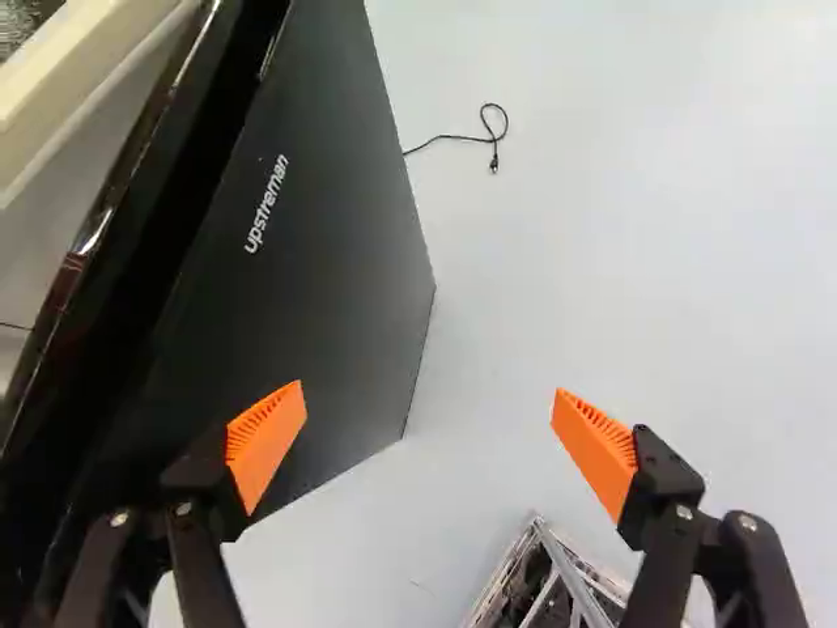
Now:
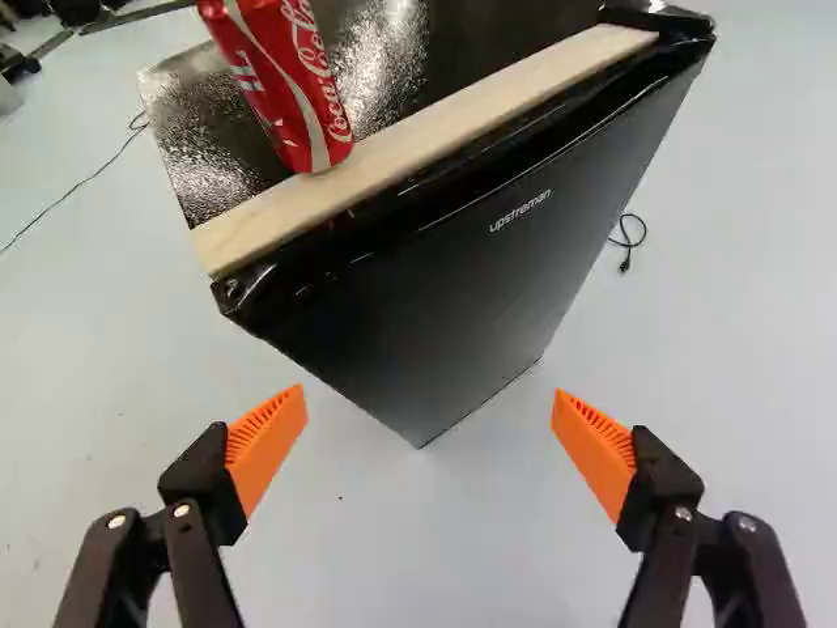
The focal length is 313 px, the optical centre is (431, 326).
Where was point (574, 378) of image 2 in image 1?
[473, 295]
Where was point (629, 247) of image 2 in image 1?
[495, 142]
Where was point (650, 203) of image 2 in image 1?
[506, 85]
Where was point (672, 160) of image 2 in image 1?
[519, 27]
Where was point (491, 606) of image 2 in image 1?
[448, 521]
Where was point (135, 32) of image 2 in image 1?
out of view
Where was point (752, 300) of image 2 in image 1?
[619, 160]
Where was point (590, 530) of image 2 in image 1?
[516, 426]
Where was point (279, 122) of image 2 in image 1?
out of view
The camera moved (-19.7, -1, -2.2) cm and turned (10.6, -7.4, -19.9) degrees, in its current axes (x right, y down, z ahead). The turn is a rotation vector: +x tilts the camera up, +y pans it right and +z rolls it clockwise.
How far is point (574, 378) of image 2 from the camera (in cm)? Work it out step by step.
In image 1: (473, 295)
Lens distortion: small
Without the rotation = (473, 295) rotated by (-10.6, 7.4, 19.9) degrees = (513, 376)
Parallax in x = 513 - 574 = -61 px
Pixels from centre = 513 - 431 = 82 px
Depth = (focal length · move right - pixels from centre · move ahead) / parallax = (313 · (-19.7) - 82 · (-2.2)) / (-61) = (-6166.1 - (-180.4)) / (-61) = -5985.7 / (-61) = 98.1 cm
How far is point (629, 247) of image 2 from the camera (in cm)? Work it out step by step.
In image 1: (495, 142)
Lens distortion: small
Without the rotation = (495, 142) rotated by (-10.6, 7.4, 19.9) degrees = (579, 243)
Parallax in x = 579 - 629 = -50 px
Pixels from centre = 579 - 431 = 148 px
Depth = (focal length · move right - pixels from centre · move ahead) / parallax = (313 · (-19.7) - 148 · (-2.2)) / (-50) = (-6166.1 - (-325.6)) / (-50) = -5840.5 / (-50) = 116.8 cm
